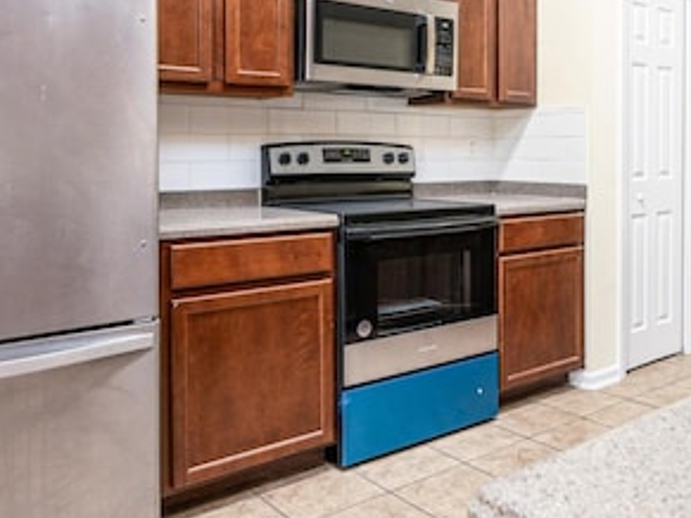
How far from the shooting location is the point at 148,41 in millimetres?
2079

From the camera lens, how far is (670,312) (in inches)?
154

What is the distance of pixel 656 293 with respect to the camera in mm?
3826

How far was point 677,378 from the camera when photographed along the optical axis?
3.60m

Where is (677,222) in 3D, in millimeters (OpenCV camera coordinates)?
(1853, -200, 3890)

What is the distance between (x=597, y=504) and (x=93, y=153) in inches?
69.8

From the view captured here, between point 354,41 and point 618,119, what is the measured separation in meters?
1.43

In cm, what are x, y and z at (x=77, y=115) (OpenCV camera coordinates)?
(-67, -38, 200)

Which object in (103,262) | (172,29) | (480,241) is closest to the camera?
(103,262)

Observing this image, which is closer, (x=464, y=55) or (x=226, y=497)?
(x=226, y=497)

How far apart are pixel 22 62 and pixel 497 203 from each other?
2062 mm

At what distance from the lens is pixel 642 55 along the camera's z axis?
356 centimetres

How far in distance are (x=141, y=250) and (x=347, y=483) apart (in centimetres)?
113

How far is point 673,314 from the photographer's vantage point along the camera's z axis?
394cm

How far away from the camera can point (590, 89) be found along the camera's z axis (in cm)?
338

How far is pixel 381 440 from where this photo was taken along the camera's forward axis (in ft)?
9.39

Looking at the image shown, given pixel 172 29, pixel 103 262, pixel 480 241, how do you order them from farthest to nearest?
pixel 480 241 > pixel 172 29 > pixel 103 262

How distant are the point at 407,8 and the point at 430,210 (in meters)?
0.86

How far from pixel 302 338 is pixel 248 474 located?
0.52 meters

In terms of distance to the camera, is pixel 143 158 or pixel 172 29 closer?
pixel 143 158

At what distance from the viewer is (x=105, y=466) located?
2.16 m

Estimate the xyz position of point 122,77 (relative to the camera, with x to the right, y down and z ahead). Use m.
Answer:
(-0.58, -0.49, 2.05)

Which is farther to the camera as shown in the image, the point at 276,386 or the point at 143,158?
the point at 276,386
